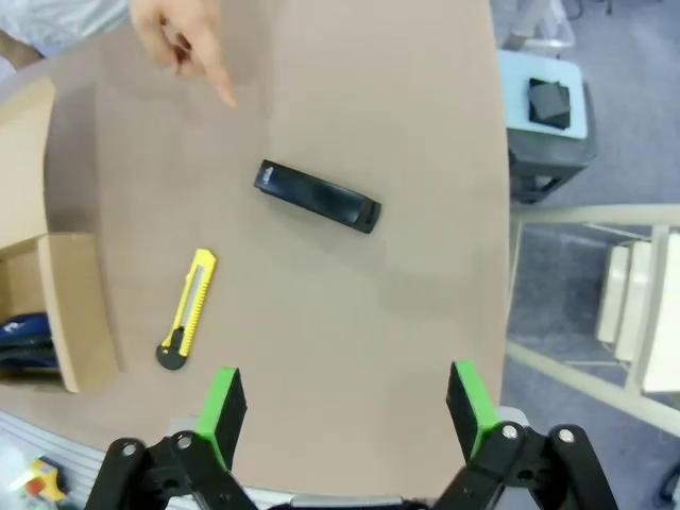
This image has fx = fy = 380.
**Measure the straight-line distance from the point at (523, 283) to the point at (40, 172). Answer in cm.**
Estimated: 127.6 cm.

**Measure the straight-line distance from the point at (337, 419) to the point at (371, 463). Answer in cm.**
Estimated: 6.8 cm.

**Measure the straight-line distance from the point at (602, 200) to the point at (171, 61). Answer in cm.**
Estimated: 137.2 cm.

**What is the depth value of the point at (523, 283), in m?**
It's 1.176 m away.

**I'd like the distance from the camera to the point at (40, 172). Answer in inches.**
About 13.1 in from the camera.

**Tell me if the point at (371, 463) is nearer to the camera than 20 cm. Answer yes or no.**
No

